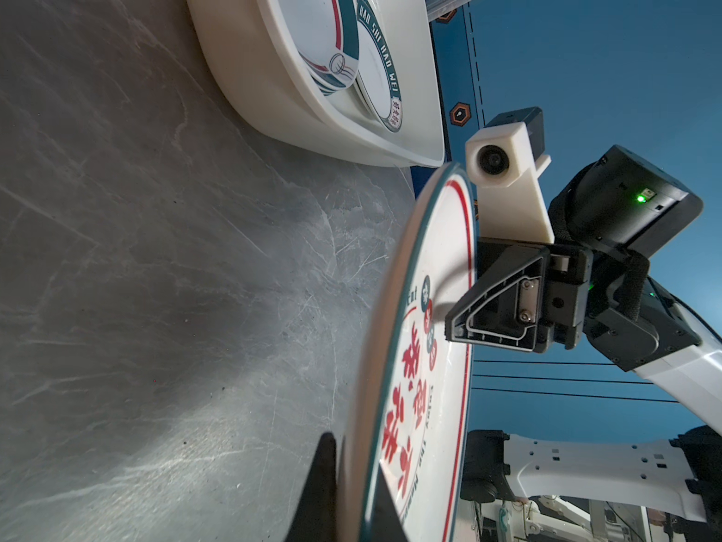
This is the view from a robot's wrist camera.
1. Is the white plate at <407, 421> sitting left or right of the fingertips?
right
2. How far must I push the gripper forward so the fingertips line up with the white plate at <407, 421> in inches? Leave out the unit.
1.1
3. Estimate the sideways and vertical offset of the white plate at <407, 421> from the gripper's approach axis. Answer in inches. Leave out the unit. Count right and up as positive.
1.1, -0.8
